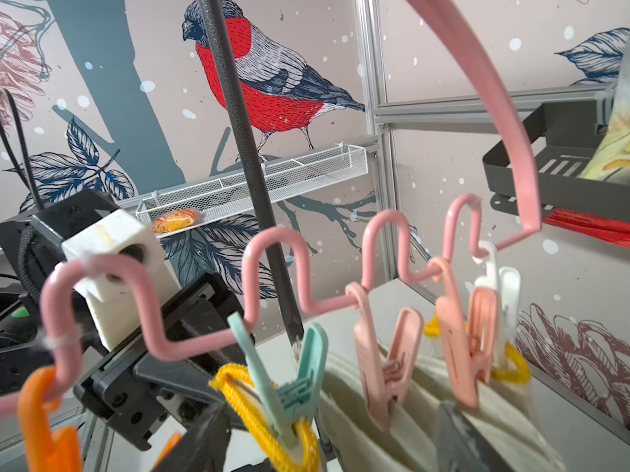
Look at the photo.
Q: Looking at this photo, what's the depth of point 531,36?
Options: 205 millimetres | 409 millimetres
A: 409 millimetres
Q: What's the depth to point 277,26?
Options: 620 millimetres | 1141 millimetres | 2101 millimetres | 336 millimetres
A: 620 millimetres
Q: Which is farther from the spot the photo was taken from, point 16,178 or point 607,134?
Options: point 607,134 | point 16,178
A: point 16,178
Q: Guess how far point 275,200 is from the lens.
Options: 1219 millimetres | 623 millimetres | 318 millimetres | 162 millimetres
A: 623 millimetres
Q: Give me the depth of point 32,30.
Options: 496 millimetres | 231 millimetres
A: 496 millimetres
Q: Measure point 275,200 to point 607,134, straight line.
Options: 278 millimetres | 86 millimetres | 500 millimetres | 155 millimetres
A: 500 millimetres
Q: Let me know the depth of point 281,76.
Options: 452 millimetres | 648 millimetres
A: 648 millimetres
